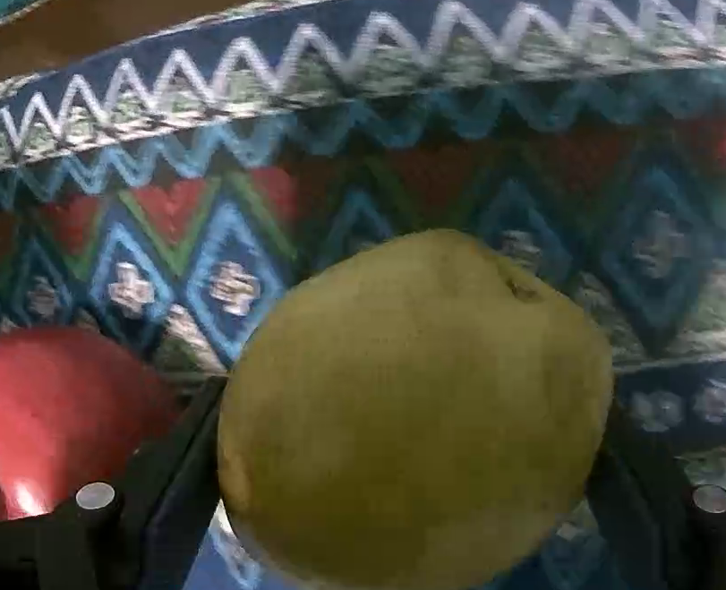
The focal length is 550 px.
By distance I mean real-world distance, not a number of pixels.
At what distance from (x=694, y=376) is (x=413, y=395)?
88 millimetres

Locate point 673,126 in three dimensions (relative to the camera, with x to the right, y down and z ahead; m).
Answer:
(0.074, -0.039, 0.113)

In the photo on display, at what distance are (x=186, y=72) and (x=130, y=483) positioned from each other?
0.105 metres

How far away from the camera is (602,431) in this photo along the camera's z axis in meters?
0.089

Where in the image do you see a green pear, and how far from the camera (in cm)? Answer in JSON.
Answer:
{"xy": [416, 414], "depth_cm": 7.7}

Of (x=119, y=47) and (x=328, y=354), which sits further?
(x=119, y=47)

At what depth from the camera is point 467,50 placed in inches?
4.79

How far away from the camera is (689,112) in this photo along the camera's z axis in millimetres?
111

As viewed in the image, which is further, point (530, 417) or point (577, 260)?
point (577, 260)

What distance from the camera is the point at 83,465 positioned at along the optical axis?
103 mm

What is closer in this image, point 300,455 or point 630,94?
point 300,455

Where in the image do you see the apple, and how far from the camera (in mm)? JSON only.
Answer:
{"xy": [42, 424], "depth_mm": 101}

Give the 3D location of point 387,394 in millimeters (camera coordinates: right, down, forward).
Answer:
(3, 14, 78)

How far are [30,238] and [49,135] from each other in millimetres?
34

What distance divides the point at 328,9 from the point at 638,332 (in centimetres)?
11.4

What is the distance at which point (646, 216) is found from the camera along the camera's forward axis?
12.0 centimetres

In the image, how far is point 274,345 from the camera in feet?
0.301

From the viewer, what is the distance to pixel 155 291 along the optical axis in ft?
0.496

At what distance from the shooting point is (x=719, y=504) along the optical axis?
6.8cm
